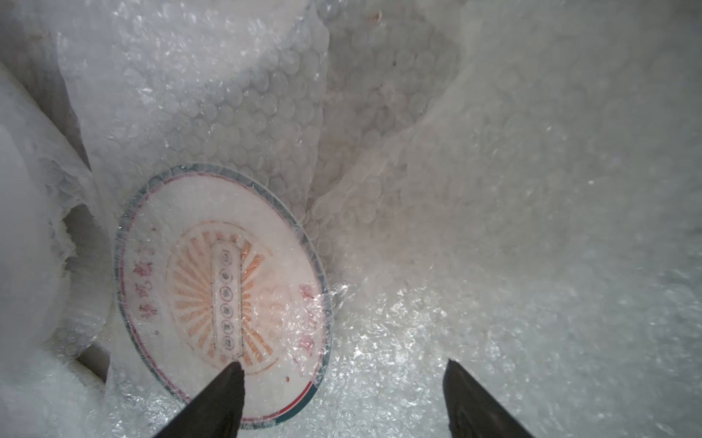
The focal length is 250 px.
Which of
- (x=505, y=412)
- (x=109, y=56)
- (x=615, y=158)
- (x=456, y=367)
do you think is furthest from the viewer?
(x=109, y=56)

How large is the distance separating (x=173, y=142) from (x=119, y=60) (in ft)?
0.199

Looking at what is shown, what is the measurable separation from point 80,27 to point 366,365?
289mm

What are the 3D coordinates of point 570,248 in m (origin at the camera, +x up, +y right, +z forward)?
(-0.011, 0.115, 0.124)

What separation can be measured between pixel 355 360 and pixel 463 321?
7.3 centimetres

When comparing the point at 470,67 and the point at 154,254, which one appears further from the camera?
the point at 154,254

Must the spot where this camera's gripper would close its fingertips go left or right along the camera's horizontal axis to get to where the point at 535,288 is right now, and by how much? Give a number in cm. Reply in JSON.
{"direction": "right", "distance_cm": 10.2}

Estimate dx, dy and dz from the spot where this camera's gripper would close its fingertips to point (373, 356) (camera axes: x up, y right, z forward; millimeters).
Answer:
(-30, 19, 67)

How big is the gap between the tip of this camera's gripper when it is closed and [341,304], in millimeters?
66

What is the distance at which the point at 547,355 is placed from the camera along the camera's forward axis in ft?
0.444

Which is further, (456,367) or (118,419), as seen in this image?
(118,419)

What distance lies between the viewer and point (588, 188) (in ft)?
0.389

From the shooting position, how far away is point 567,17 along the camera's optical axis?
0.110 meters

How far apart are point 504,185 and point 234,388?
0.147m

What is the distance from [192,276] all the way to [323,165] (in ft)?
0.425

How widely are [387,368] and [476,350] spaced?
0.055 meters

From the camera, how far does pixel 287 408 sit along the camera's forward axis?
0.186 metres

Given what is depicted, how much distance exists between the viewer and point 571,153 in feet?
0.387

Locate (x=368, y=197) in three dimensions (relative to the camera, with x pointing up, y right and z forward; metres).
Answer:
(0.015, 0.015, 0.146)

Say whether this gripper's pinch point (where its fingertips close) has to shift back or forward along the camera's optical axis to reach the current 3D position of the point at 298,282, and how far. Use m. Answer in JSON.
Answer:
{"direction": "forward", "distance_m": 0.070}

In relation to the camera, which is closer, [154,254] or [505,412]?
[505,412]

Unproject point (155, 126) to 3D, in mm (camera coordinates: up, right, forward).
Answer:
(63, -129, 168)

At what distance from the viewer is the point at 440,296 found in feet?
0.476

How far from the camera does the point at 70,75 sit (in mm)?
179

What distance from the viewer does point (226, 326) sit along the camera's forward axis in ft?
0.612

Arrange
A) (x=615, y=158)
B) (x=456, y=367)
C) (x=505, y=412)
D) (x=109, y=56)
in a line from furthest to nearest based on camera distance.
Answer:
(x=109, y=56) → (x=615, y=158) → (x=456, y=367) → (x=505, y=412)

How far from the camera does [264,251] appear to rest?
16.7cm
